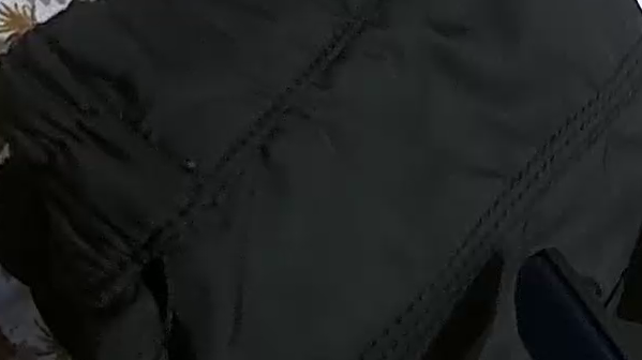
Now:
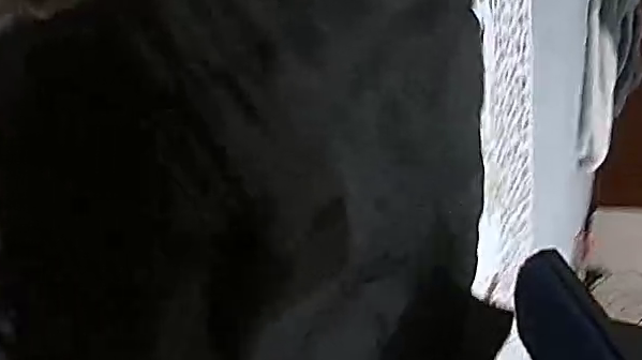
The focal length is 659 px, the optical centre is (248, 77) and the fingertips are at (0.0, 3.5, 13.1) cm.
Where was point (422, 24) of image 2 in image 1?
out of view
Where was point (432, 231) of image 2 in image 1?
[615, 156]
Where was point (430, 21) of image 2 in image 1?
out of view
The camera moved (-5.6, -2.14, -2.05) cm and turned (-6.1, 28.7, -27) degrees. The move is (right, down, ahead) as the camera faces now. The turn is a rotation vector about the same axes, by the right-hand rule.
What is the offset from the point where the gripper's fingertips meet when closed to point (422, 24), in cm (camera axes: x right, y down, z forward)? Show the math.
Match in image 1: out of view, so can't triangulate
Estimated depth ≈ 15.2 cm
Right of the camera = (x - centre x) · depth / focal length = (422 - 248) · 15.2 / 659 = 4.0 cm
Down from the camera = (y - centre y) · depth / focal length = (24 - 77) · 15.2 / 659 = -1.2 cm
Offset = (right, down, depth) - fingertips = (4.0, -1.2, 15.2) - (0.0, 3.5, 13.1) = (4.0, -4.7, 2.1) cm
Between the fingers? no
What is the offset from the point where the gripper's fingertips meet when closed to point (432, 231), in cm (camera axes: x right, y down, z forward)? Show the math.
Match in image 1: (615, 156)
Lens distortion: large, but it has little effect on this depth
With the camera's turn undone = (615, 156) rotated by (6.1, -28.7, 27) degrees = (212, 148)
Disparity in x = 212 - 432 = -220 px
Pixels from centre = 212 - 248 = -36 px
Depth = (focal length · move right - pixels from centre · move ahead) / disparity = (659 · (-5.6) - (-36) · (-2.05)) / (-220) = (-3690.4 - 73.8) / (-220) = -3764.2 / (-220) = 17.1 cm
Right of the camera ≈ 5.0 cm
Down from the camera ≈ 4.2 cm
Offset = (right, down, depth) - fingertips = (5.0, 4.2, 17.1) - (0.0, 3.5, 13.1) = (5.0, 0.7, 4.0) cm
Between the fingers? no
